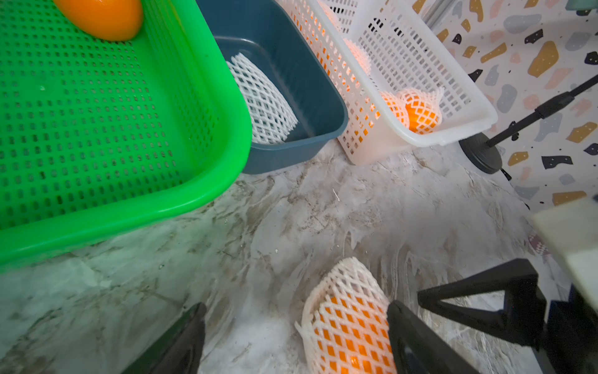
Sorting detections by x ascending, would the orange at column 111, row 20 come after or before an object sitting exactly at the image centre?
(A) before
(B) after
A
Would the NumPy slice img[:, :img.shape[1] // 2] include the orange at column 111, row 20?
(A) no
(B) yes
B
